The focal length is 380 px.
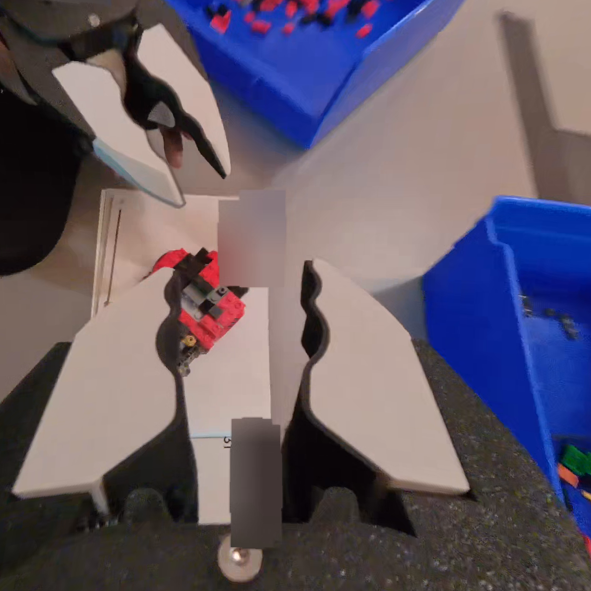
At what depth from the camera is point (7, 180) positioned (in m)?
0.246

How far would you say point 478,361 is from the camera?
26.2 cm

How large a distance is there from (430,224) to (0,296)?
361 mm

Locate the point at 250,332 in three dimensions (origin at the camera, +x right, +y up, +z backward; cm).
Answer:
(-3.6, -2.8, -28.4)

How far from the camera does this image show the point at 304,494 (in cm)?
25.8

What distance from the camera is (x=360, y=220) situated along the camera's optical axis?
0.348m

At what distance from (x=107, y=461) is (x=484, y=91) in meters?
0.521

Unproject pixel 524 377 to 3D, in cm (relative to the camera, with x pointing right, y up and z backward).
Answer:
(12.1, -4.5, -22.3)

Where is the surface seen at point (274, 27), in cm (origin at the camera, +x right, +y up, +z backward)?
(-2.5, 27.3, -38.5)

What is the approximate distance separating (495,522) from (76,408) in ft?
0.244

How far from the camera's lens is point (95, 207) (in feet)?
0.912

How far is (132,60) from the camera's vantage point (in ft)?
0.686

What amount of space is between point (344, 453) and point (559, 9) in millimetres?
700

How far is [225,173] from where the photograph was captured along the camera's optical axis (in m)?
0.223

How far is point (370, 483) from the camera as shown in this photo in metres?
0.065

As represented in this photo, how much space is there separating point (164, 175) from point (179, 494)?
196 millimetres

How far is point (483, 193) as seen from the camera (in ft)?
1.313

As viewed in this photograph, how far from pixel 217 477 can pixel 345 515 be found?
0.215m
